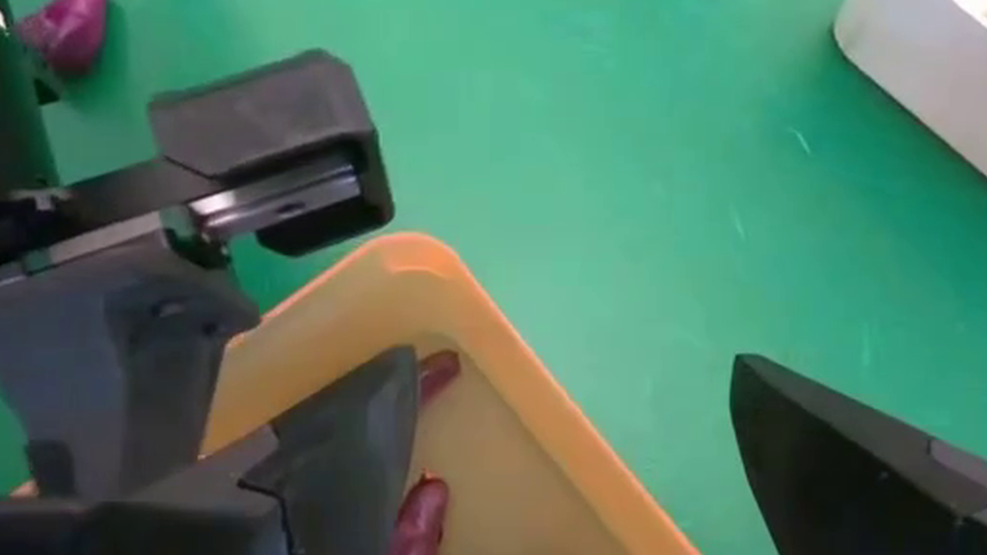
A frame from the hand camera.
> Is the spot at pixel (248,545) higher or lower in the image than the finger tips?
Lower
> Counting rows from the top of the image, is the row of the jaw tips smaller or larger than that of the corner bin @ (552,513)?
Smaller
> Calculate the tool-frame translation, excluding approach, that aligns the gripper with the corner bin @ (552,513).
0.1 cm to the left, 9.6 cm down
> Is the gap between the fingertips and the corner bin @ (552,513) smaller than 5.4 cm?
No
